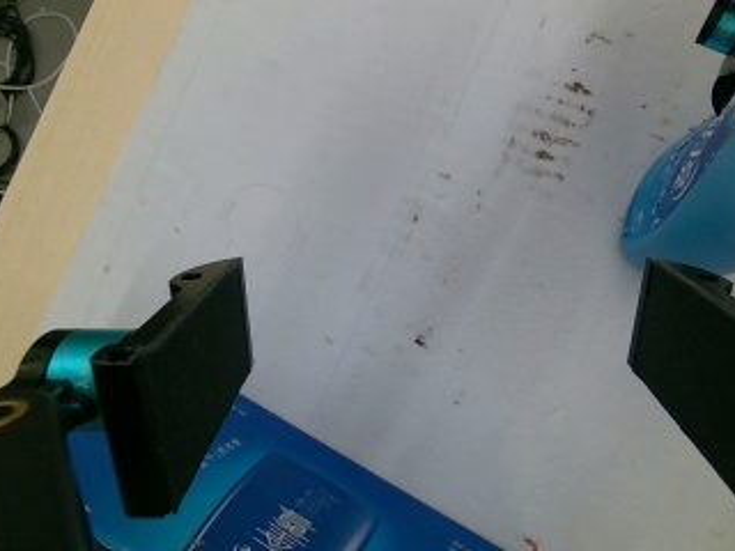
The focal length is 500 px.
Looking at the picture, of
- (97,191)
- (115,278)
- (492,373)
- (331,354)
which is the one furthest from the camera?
(97,191)

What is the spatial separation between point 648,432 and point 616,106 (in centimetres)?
19.1

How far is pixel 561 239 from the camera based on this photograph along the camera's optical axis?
0.29 meters

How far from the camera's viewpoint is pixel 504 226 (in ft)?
0.97

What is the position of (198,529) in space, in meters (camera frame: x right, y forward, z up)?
(-0.062, 0.186, -0.093)

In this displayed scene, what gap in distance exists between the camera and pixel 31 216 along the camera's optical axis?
1.278 feet

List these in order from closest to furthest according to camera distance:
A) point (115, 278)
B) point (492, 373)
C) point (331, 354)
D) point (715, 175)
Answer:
point (715, 175) < point (492, 373) < point (331, 354) < point (115, 278)

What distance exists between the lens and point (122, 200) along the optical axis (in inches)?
13.88

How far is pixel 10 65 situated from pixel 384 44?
3.980 feet

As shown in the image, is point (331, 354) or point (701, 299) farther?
point (331, 354)

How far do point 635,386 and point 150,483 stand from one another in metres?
0.28

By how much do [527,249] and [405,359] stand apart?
0.10 metres

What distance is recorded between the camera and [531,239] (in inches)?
11.53

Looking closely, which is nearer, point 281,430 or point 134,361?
point 134,361

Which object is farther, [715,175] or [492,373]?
[492,373]

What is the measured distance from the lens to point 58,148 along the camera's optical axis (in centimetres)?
38.8

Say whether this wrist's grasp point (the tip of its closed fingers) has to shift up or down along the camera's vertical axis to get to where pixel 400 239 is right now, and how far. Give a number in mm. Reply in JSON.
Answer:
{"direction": "up", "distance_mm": 30}

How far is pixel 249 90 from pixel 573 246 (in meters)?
0.23

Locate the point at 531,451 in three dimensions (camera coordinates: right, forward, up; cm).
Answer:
(9.6, 28.6, -10.3)

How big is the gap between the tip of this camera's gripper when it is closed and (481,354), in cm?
19.4

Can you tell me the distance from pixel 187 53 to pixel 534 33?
23.1 cm

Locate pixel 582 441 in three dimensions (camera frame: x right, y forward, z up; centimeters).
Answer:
(12.4, 28.1, -9.6)

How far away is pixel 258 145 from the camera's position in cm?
33.3

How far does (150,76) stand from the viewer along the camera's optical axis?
374 millimetres

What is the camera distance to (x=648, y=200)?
243mm

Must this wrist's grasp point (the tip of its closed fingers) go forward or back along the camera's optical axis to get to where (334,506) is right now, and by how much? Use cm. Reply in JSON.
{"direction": "forward", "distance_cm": 13.1}

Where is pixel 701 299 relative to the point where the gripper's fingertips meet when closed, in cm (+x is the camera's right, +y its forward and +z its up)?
(4.1, -3.0, 0.3)
